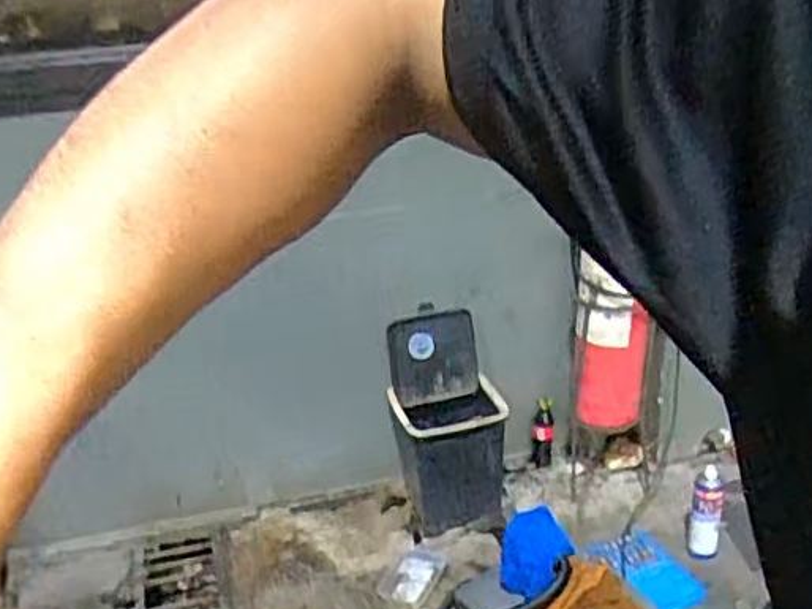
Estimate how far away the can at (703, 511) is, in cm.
179.1
